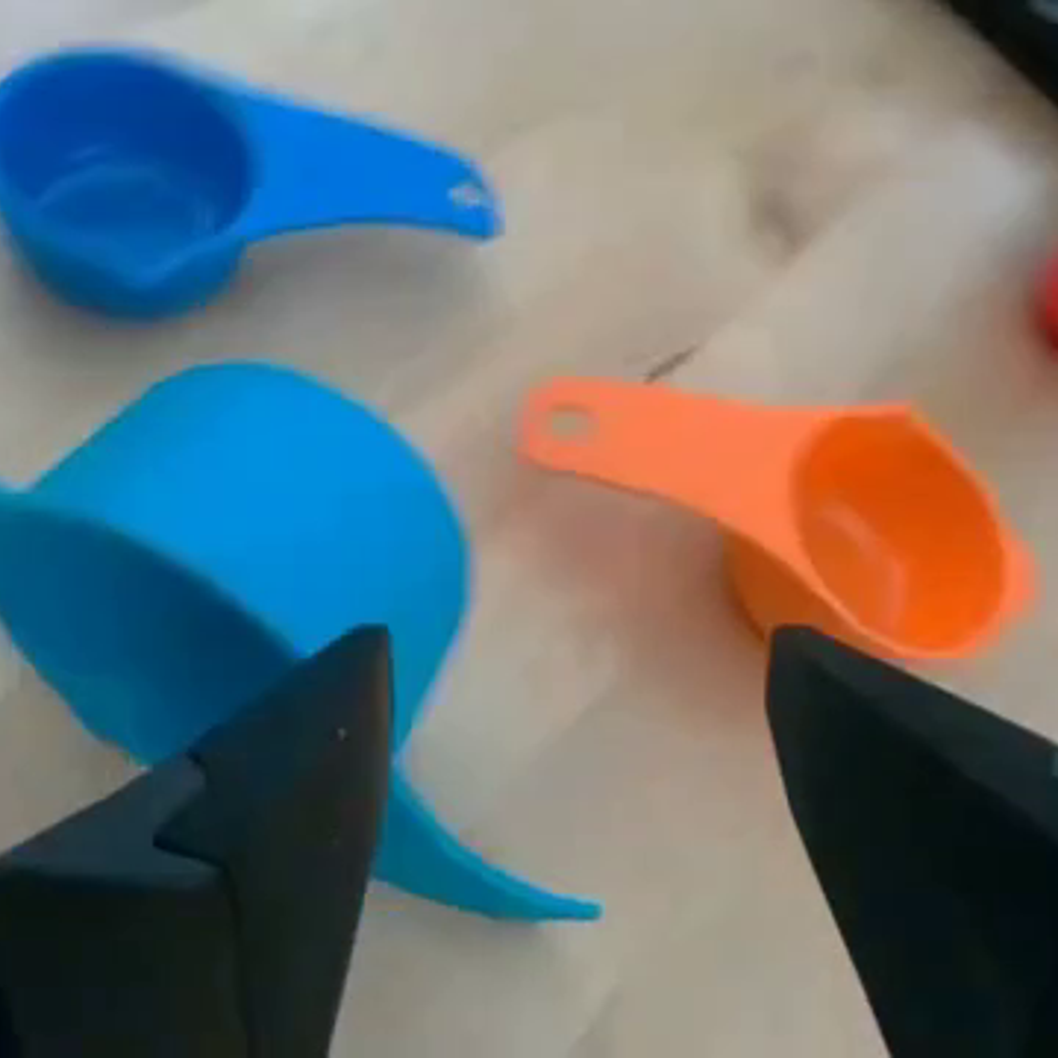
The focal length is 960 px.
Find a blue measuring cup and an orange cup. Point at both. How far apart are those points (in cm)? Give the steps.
Blue measuring cup: pixel (139, 160), depth ≈ 25.3 cm
Orange cup: pixel (877, 548), depth ≈ 28.0 cm
Gap across the image ≈ 23.1 cm
Depth gap = 28.0 − 25.3 = 2.7 cm
Distance = √(gap across the image² + depth gap²) = √(23.1² + 2.7²) = 23.3 cm
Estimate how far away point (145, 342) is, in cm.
24.8
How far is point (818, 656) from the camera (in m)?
0.097
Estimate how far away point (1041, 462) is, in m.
0.337
